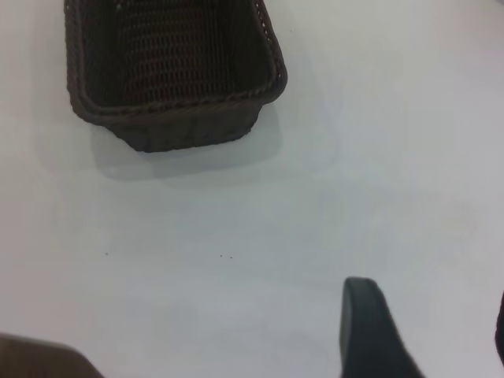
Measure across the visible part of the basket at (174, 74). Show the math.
Actual size ≈ 19.5 cm
Opposite edges: (68, 75), (287, 75)
Size in the image = 287 − 68 = 219 px
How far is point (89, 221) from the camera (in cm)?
47.5
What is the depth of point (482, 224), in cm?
50.1
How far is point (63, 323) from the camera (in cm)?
42.3
